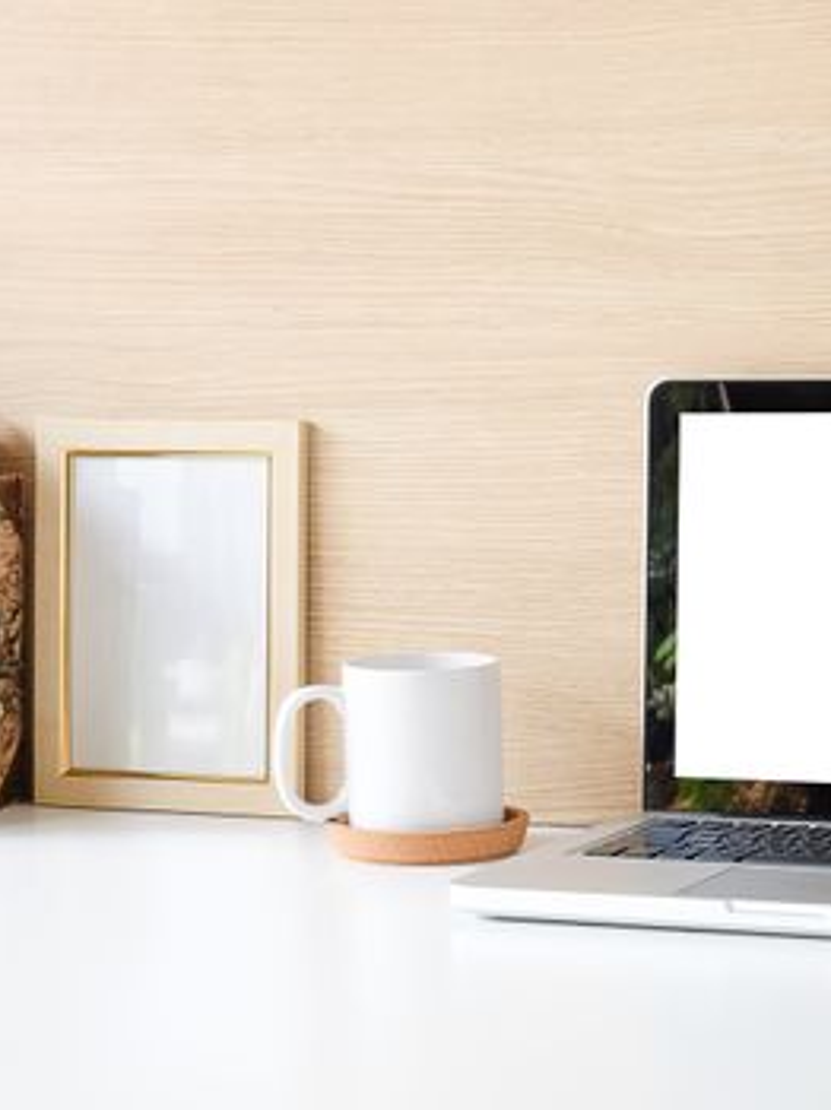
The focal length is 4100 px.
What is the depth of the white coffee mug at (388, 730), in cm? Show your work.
Edges: (271, 743), (502, 743)
Actual span: about 10.4 cm
Span in the image = 502 - 271 = 231 px
Depth = focal length * actual span / span in the image = 4100 * 10.4 / 231 = 184.6 cm
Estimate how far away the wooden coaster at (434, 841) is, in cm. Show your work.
Edges: (335, 847), (528, 829)
Actual span: about 8.7 cm
Span in the image = sqrt((528 - 335)^2 + (847 - 829)^2) = 194 px
Depth = focal length * actual span / span in the image = 4100 * 8.7 / 194 = 183.9 cm
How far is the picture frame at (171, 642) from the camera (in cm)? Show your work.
Edges: (171, 420), (171, 812)
Actual span: about 19.0 cm
Span in the image = 812 - 420 = 392 px
Depth = focal length * actual span / span in the image = 4100 * 19.0 / 392 = 198.7 cm
